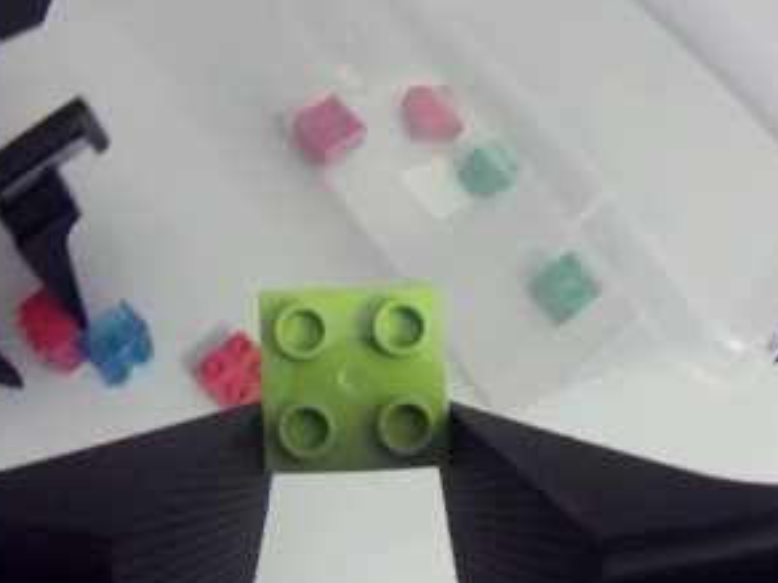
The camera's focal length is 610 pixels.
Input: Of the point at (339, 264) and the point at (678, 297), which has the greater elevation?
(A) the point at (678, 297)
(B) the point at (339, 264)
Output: A
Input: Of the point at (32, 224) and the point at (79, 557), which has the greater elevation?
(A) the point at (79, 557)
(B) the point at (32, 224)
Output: A
